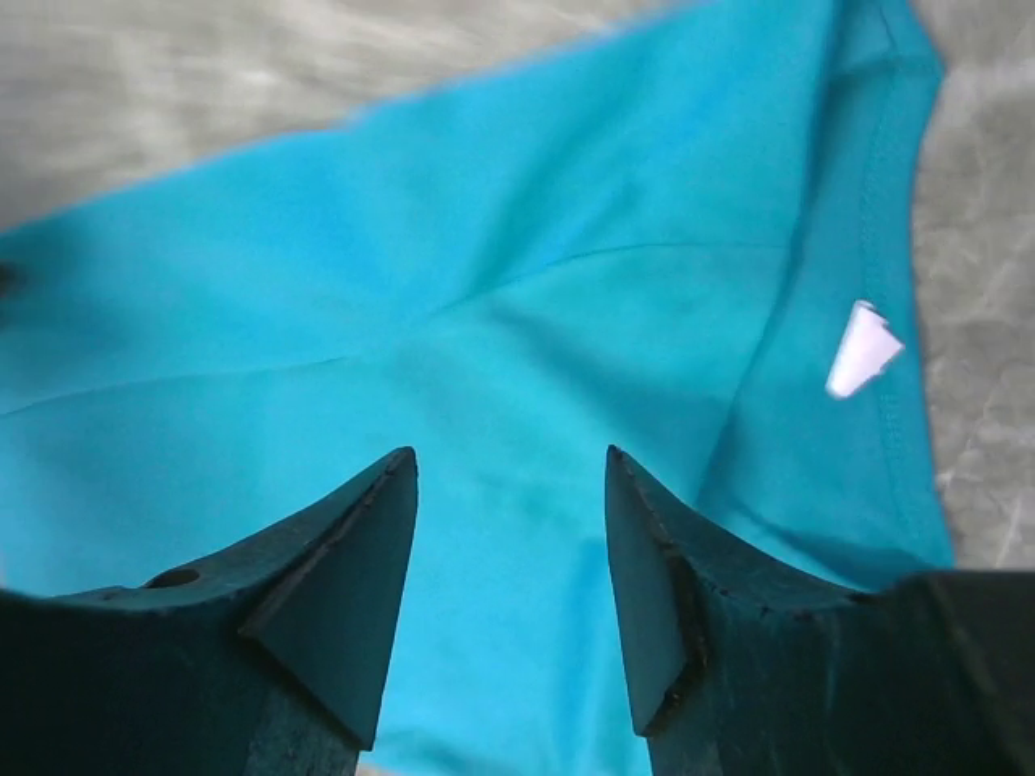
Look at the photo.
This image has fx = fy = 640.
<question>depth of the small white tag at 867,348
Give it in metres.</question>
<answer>0.206 metres</answer>
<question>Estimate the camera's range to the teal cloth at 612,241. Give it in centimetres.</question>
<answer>23.1 centimetres</answer>
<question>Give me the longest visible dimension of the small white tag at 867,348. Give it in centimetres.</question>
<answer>2.6 centimetres</answer>
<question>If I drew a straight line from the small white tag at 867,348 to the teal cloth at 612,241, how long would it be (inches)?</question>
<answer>3.7 inches</answer>
